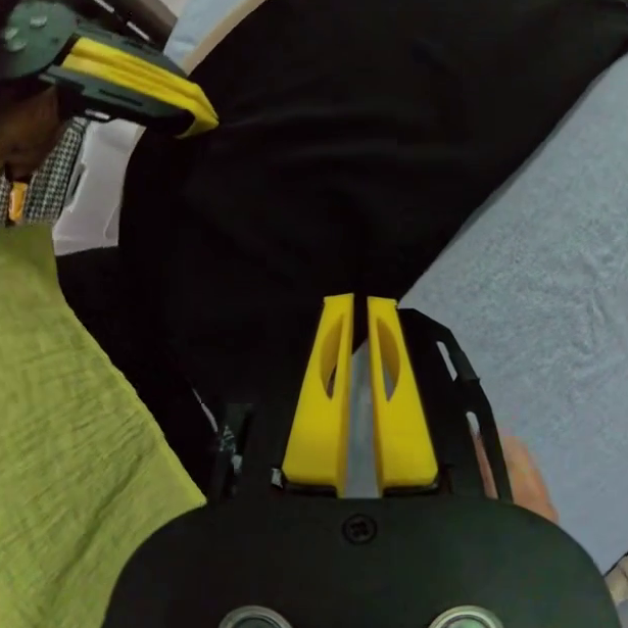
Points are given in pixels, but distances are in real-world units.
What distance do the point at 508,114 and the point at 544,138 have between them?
0.197 feet

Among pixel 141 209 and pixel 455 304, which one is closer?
pixel 455 304

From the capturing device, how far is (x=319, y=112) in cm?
29.2

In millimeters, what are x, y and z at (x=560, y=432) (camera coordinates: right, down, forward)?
(321, 162, 271)

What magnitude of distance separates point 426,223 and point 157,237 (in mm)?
353

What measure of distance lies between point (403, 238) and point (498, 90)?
8.79 inches

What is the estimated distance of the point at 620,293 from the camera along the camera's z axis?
0.229 m

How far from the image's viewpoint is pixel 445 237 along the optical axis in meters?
0.287

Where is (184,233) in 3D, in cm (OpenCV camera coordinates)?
(-17.3, -10.4, 35.8)

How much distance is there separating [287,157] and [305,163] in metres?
0.025

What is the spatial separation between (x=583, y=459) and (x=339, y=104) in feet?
1.910

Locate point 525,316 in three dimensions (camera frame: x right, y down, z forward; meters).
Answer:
(0.242, 0.002, 0.274)

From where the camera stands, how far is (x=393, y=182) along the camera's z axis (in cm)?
28.1

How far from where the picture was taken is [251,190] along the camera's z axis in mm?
325

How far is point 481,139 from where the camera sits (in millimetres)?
250

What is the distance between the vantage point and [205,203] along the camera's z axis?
34.3 centimetres

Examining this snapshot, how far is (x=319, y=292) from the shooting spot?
12.48 inches

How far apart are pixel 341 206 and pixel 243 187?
12.4cm

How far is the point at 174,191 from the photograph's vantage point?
352mm

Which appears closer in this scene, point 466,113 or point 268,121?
point 466,113

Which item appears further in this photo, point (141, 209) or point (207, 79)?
point (141, 209)
